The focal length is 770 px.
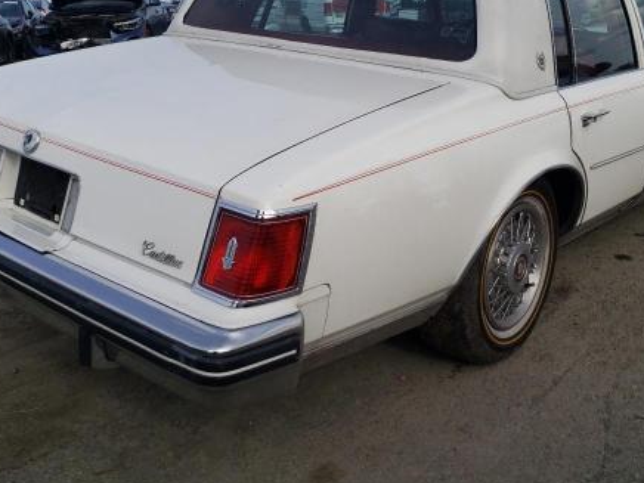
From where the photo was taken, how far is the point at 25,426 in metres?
2.63

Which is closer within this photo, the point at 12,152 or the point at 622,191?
the point at 12,152

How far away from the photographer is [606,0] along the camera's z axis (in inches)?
140

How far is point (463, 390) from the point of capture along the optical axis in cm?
291

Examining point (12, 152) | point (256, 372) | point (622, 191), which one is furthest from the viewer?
point (622, 191)

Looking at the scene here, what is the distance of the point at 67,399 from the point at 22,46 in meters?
11.7

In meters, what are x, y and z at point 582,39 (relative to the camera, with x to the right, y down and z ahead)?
(1.13, -0.88, 3.27)

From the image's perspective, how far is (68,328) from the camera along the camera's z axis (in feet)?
7.59

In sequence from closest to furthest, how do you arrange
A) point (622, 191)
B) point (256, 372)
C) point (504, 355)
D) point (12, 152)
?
point (256, 372) → point (12, 152) → point (504, 355) → point (622, 191)

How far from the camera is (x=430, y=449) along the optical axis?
2.56m

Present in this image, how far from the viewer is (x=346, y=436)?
2636 millimetres

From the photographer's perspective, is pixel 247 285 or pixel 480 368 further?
pixel 480 368

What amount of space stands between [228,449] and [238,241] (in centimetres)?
88

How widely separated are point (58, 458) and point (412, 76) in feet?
5.91

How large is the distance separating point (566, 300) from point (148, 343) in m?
2.32

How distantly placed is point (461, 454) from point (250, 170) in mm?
1199

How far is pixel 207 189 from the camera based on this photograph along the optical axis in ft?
6.75

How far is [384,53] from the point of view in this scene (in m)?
3.03

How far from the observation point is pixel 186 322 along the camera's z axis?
203 cm

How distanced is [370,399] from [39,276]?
4.10 feet

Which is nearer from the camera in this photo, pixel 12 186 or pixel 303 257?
pixel 303 257

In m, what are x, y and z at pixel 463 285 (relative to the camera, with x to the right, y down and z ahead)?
(0.50, 0.16, 2.72)

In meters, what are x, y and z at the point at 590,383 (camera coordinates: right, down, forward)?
(1.03, 0.55, 2.97)
